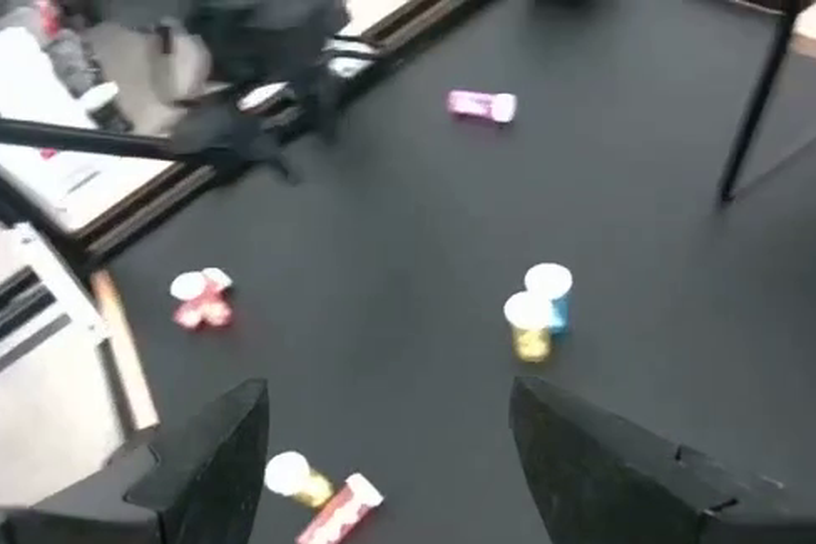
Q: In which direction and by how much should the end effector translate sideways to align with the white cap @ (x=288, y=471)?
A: Close to 0.043 meters to the left.
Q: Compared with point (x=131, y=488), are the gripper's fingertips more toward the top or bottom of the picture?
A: The gripper's fingertips are nearer the top of the picture than point (x=131, y=488).
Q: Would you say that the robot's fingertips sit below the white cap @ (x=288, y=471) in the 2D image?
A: No.
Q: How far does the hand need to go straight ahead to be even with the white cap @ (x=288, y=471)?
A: Looks like 0.207 meters.
